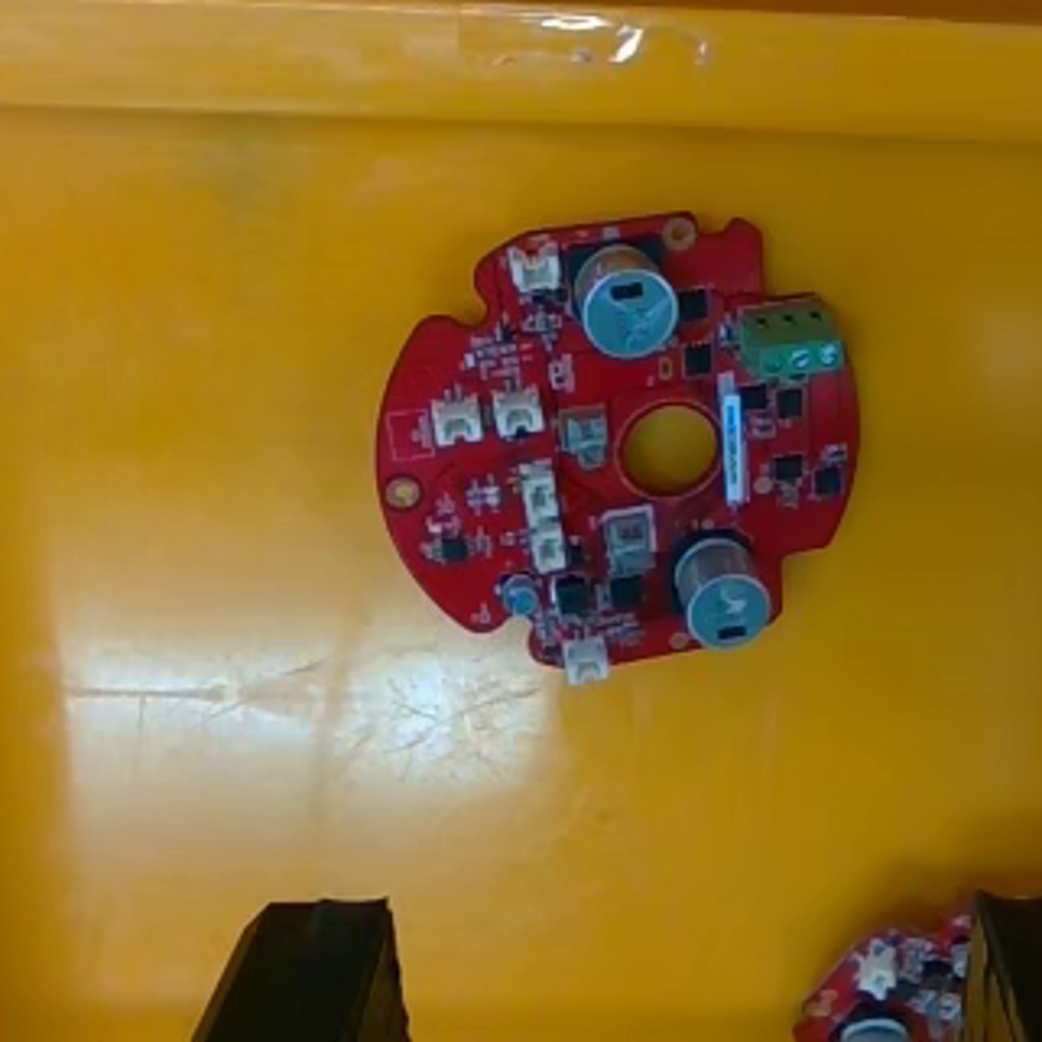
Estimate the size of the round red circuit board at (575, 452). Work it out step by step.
True size ≈ 9.1 cm
Edge pixels: (381, 502), (853, 382)
Size in the image = √((853 − 381)² + (502 − 382)²) = 487 px
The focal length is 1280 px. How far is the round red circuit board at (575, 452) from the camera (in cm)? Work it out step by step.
Distance = focal length × true size ÷ size in the image = 1280 × 9.1 ÷ 487 = 23.9 cm
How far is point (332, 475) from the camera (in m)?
0.25
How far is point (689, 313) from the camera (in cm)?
23.4
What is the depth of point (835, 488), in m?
0.25
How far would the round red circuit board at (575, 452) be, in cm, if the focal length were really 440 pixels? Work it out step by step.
Distance = focal length × true size ÷ size in the image = 440 × 9.1 ÷ 487 = 8.2 cm
